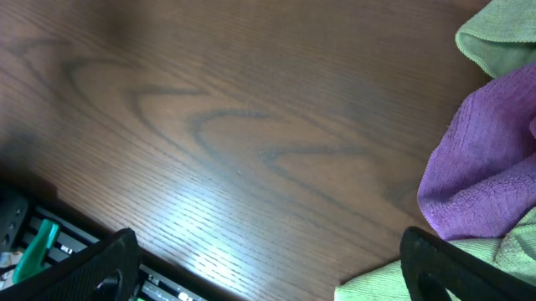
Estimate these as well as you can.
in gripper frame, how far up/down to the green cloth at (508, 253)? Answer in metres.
0.100m down
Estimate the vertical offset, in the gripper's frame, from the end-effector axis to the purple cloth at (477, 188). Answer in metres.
0.055m down
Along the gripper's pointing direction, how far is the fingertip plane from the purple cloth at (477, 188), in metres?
approx. 0.125m
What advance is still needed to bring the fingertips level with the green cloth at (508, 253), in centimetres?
approx. 9.6cm
